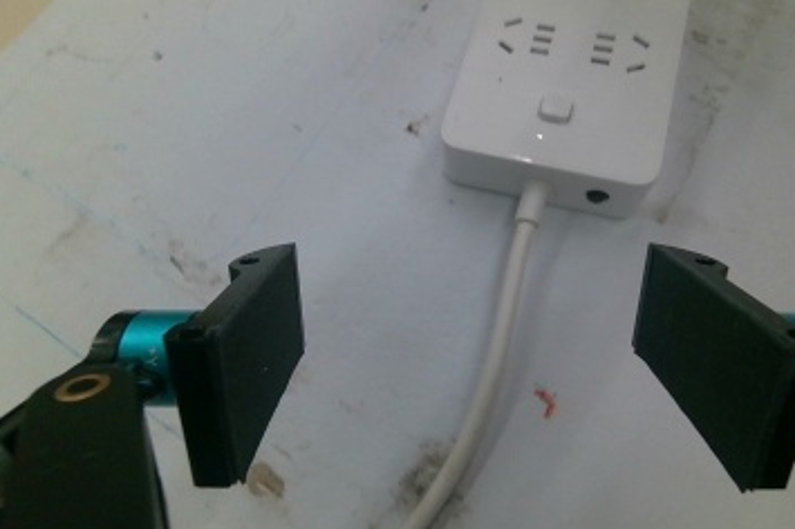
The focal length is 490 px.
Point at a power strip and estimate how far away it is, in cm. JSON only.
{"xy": [563, 95], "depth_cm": 19.6}
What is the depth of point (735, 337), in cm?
7.9
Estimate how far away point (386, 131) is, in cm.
23.5
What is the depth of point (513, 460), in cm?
18.1
